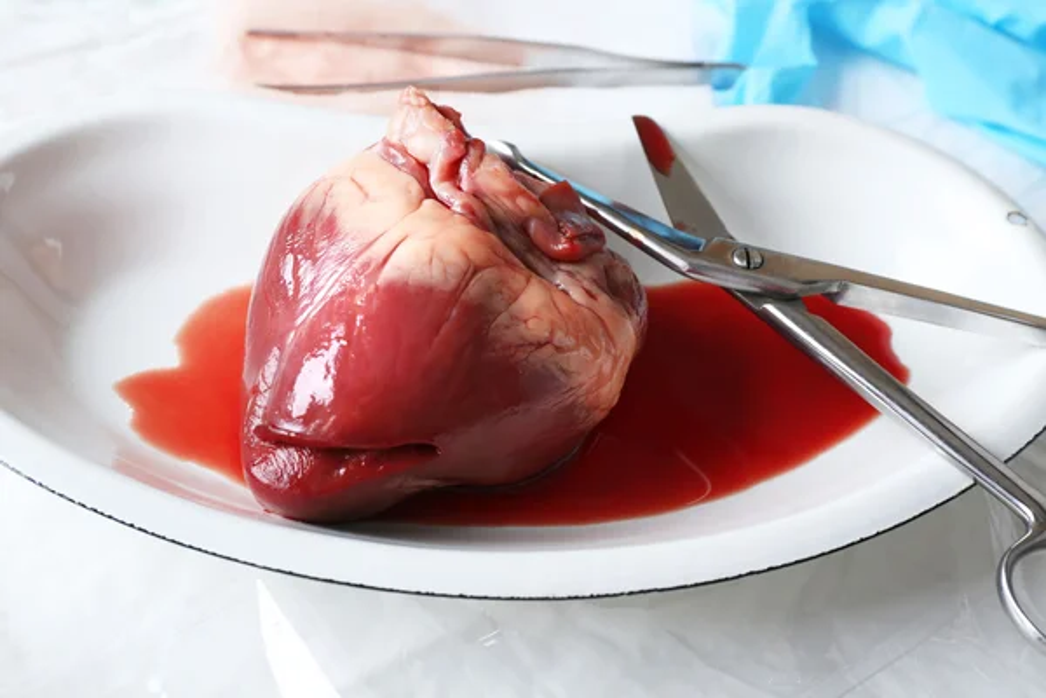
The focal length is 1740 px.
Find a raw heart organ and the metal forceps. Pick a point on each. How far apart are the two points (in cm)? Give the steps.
Raw heart organ: pixel (427, 327), depth ≈ 38.4 cm
Metal forceps: pixel (511, 63), depth ≈ 56.0 cm
Difference in the image plane ≈ 8.8 cm
Depth difference = 56.0 - 38.4 = 17.6 cm
Straight-line distance = √(difference in the image plane² + depth difference²) = √(8.8² + 17.6²) = 19.7 cm
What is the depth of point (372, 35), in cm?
55.2
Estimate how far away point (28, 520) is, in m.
0.413
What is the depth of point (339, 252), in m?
0.396
